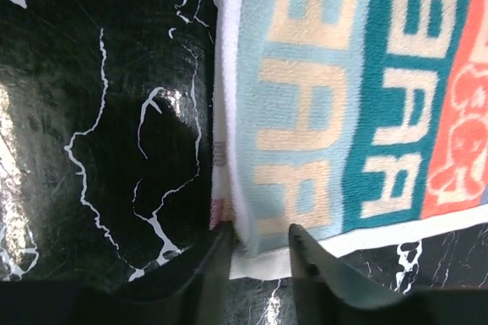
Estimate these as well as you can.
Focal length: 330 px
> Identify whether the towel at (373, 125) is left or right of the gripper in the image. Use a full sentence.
Compared with the jaws, the towel at (373, 125) is off to the right.
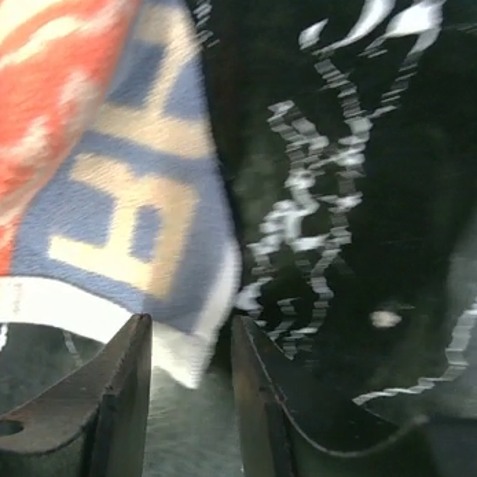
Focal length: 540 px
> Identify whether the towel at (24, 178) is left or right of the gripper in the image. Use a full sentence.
Compared with the jaws, the towel at (24, 178) is off to the left.
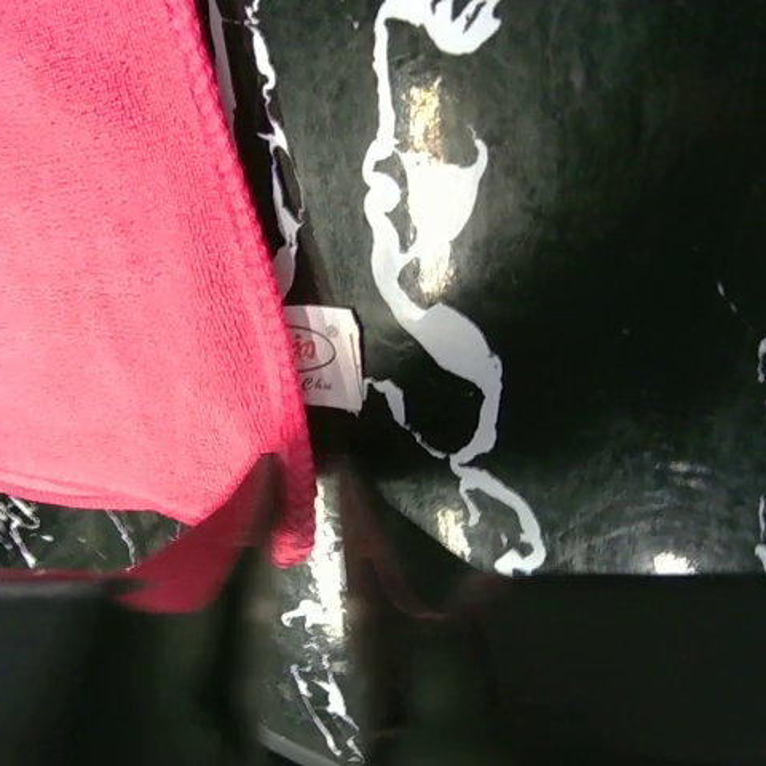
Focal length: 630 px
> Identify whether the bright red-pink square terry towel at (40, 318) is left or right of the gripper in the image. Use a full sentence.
Compared with the jaws, the bright red-pink square terry towel at (40, 318) is off to the left.
